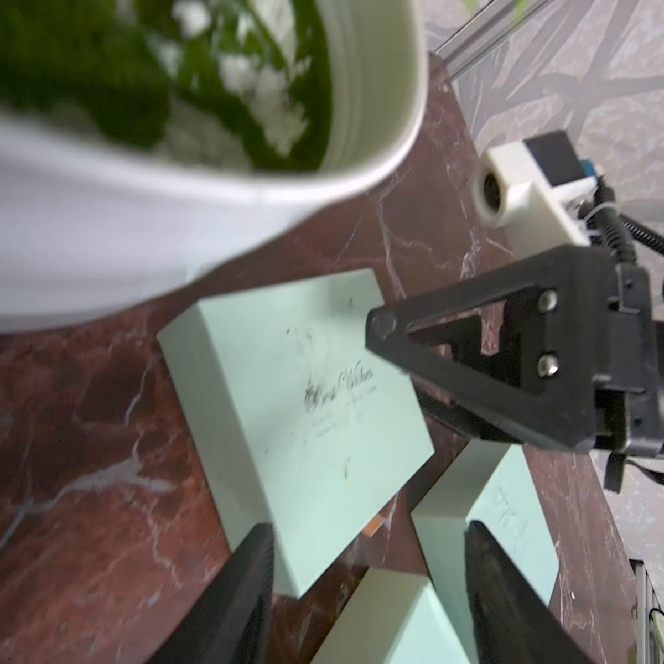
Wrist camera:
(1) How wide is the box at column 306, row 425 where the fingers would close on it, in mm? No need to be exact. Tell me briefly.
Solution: Just about 95 mm.
